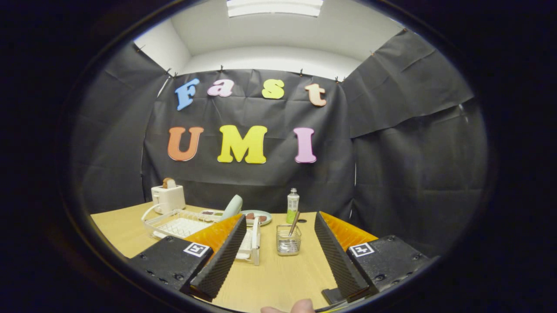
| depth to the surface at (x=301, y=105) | 1095mm |
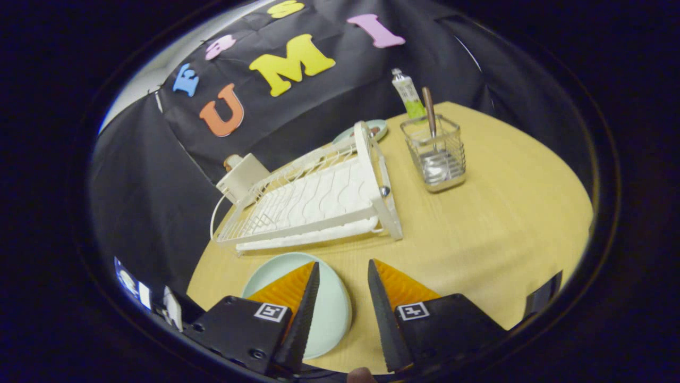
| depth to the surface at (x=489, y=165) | 219mm |
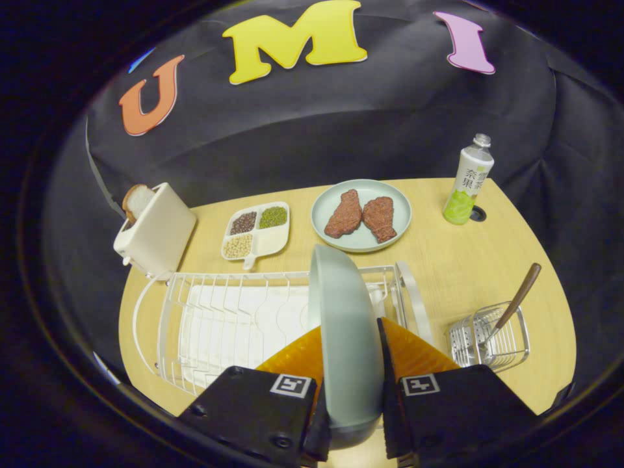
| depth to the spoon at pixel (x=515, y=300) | 133mm |
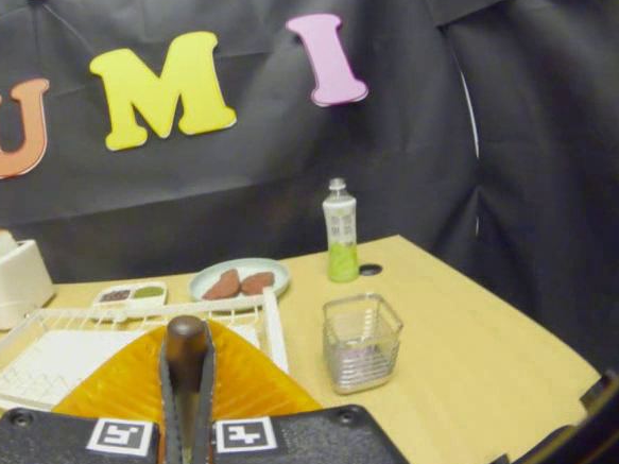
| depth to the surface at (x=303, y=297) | 616mm |
